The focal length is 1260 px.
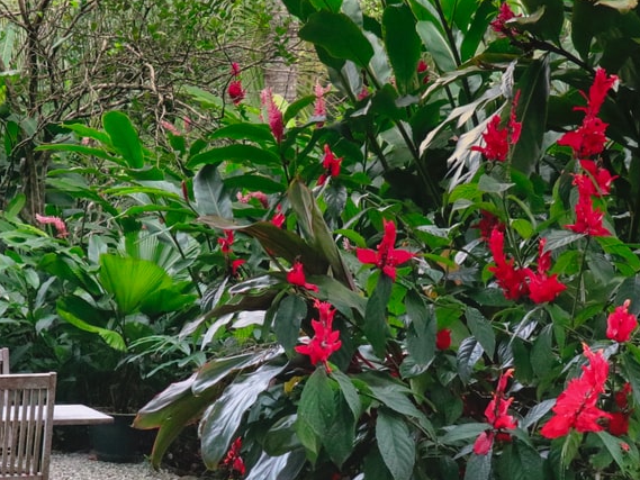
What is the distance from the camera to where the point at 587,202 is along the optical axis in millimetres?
2042

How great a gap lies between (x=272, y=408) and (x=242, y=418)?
136mm

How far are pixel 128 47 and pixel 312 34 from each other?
5.67 meters

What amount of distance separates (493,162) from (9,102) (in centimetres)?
639

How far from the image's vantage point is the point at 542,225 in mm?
2361

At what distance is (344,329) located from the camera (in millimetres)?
2234

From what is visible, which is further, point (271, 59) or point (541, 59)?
point (271, 59)

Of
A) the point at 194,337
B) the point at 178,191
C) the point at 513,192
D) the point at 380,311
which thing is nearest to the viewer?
the point at 380,311

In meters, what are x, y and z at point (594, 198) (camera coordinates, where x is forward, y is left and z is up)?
(2.25, -0.48, 0.07)

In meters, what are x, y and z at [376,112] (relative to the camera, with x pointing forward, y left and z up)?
(2.78, -0.12, 0.28)

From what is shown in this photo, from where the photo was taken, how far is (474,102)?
103 inches

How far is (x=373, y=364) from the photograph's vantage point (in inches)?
94.9

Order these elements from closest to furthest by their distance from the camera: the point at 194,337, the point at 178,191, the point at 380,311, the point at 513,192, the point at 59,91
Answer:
the point at 380,311 → the point at 513,192 → the point at 178,191 → the point at 194,337 → the point at 59,91

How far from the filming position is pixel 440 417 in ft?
7.88

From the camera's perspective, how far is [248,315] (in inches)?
109

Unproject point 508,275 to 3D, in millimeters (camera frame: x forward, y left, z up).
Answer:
(2142, -314, -61)

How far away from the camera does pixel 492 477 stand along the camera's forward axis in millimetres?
2288

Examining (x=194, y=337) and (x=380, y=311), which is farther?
(x=194, y=337)

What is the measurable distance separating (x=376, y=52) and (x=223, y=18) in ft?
18.5

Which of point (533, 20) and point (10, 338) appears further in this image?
point (10, 338)

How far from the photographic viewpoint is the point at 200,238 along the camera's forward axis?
5.90m

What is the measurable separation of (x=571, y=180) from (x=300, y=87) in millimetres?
5686

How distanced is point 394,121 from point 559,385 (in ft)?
2.52
